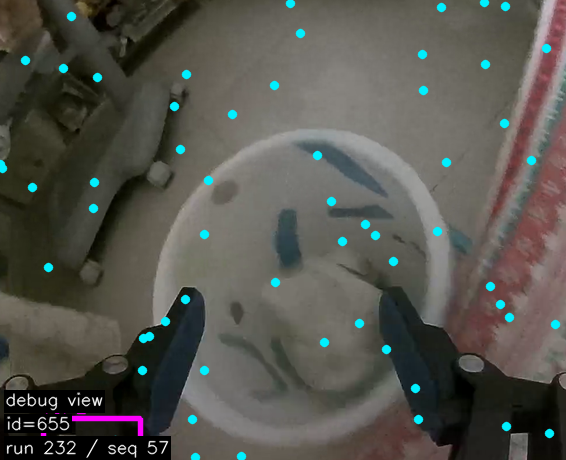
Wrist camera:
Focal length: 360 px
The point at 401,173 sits 18 cm from the camera.
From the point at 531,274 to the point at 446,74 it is 60 cm.
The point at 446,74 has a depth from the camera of 59 cm.
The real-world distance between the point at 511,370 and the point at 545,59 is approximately 17 cm.
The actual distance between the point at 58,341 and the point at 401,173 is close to 56 cm.
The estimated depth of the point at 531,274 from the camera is 12 cm.
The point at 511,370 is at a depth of 11 cm.
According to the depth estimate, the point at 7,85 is 53 cm from the camera.
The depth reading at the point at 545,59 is 15 cm.
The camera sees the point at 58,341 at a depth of 48 cm.
